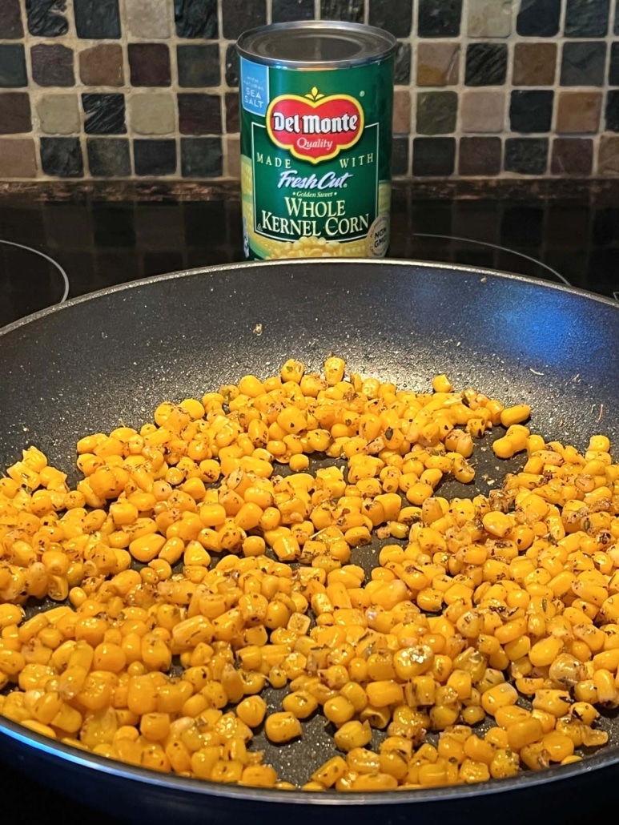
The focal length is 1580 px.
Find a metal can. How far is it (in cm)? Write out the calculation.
Position in the image: (316, 139)
Edge pixels: (315, 255), (316, 21)
Size in pixels = sqrt((316 - 315)**2 + (255 - 21)**2) = 234 px
Actual size ~ 10.9 cm
Distance from the camera = focal length * actual size / size in pixels = 1580 * 10.9 / 234 = 73.6 cm
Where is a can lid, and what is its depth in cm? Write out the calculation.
Position in the image: (316, 45)
Edge pixels: (237, 45), (397, 45)
Size in pixels = 397 - 237 = 160 px
Actual size ~ 7.6 cm
Distance from the camera = focal length * actual size / size in pixels = 1580 * 7.6 / 160 = 75.0 cm
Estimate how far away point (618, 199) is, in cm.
92.8
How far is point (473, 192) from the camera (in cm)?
93.4
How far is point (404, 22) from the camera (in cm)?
87.4
